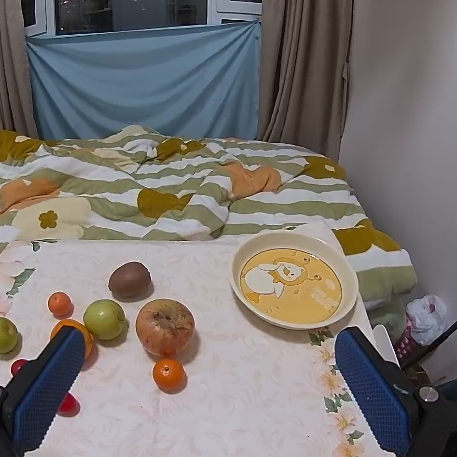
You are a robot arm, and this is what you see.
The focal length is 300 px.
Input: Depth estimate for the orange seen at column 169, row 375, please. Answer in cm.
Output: 30.8
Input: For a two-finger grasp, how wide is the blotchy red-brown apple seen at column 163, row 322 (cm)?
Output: 6.7
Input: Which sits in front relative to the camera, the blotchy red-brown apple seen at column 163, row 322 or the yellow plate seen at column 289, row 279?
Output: blotchy red-brown apple
